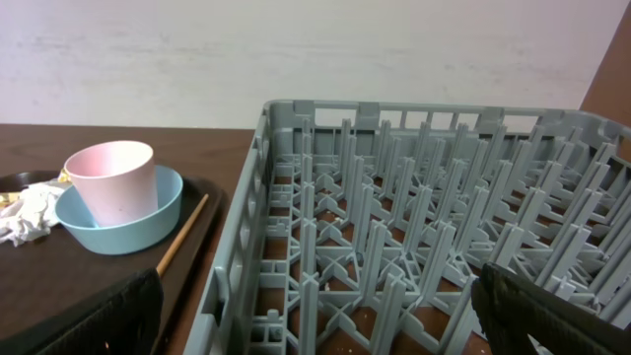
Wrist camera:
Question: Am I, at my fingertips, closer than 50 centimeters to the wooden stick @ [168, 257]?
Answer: Yes

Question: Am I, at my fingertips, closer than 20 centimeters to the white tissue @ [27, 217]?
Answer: No

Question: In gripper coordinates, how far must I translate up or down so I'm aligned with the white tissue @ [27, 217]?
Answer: Down: 10.5 centimeters

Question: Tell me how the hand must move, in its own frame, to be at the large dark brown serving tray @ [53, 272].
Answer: Left: 24.2 centimeters; down: 13.3 centimeters; forward: 15.7 centimeters

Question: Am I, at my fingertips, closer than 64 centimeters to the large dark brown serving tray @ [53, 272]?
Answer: Yes

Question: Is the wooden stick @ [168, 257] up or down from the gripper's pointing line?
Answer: Down

